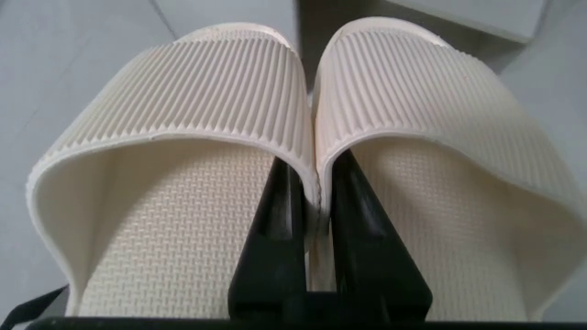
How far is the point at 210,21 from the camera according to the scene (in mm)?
461

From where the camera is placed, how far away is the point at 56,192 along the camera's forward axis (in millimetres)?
96

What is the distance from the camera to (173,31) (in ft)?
1.794

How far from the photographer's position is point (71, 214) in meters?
0.103

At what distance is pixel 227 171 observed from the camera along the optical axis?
129 millimetres

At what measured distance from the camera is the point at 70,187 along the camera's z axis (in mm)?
100

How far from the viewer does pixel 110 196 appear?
117 mm

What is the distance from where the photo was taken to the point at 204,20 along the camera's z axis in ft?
1.527

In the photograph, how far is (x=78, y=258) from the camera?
0.105 m
